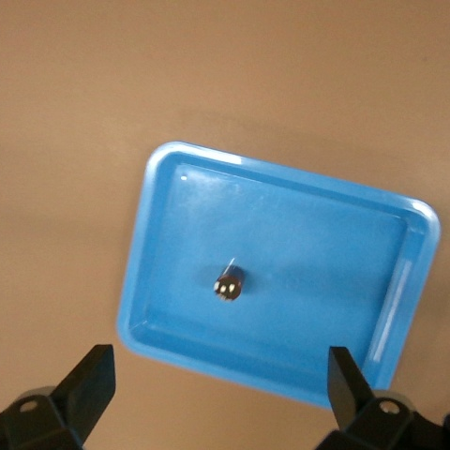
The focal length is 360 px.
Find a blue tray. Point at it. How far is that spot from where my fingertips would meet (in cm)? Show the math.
Where the fingertips would meet: pixel (221, 366), depth ≈ 16.4 cm
Blue tray: pixel (316, 282), depth ≈ 44.1 cm
Ahead = object depth − fingertip depth = 44.1 − 16.4 = 27.7 cm
Right of the fingertips ≈ 9.8 cm
Down from the fingertips ≈ 0.3 cm
Straight-line distance = √(ahead² + right² + down²) = √(27.7² + 9.8² + 0.3²) = 29.4 cm
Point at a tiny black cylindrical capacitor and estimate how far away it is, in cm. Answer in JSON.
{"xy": [229, 284], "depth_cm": 40.2}
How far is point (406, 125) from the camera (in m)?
0.405
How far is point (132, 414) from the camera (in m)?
0.493
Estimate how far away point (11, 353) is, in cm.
49.6
